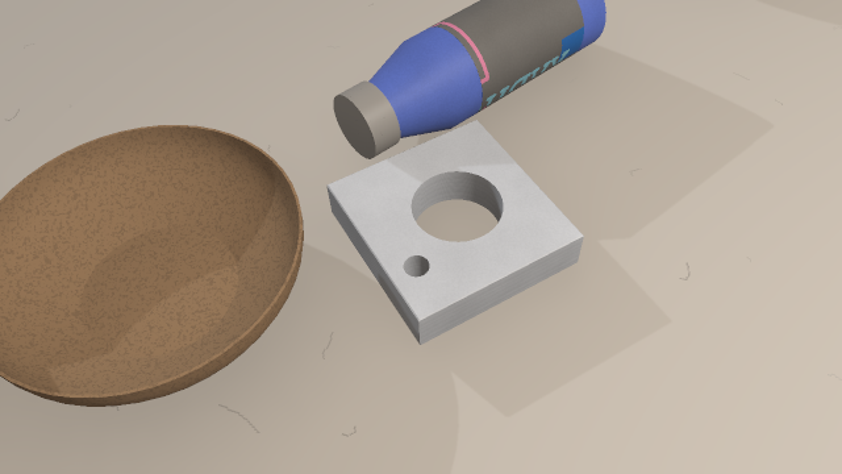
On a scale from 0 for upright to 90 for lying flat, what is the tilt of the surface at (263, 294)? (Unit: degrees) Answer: 60°.
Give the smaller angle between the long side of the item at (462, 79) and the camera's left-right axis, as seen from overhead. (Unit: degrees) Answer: 39°.
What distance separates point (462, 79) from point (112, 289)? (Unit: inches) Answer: 6.4 in.
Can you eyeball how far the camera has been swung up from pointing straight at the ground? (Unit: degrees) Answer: 38°.
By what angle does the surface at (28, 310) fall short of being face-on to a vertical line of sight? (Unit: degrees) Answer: 31°.
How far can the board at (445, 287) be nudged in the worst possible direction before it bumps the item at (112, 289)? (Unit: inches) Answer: 0.7 in.
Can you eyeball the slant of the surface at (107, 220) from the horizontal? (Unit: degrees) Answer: 28°.
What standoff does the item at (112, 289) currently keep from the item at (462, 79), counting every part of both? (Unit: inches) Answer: 1.6 in.
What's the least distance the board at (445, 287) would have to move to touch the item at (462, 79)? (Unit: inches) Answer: 0.2 in.
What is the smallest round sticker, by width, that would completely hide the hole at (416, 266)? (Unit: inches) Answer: 0.4 in.
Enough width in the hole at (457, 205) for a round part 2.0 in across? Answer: No.
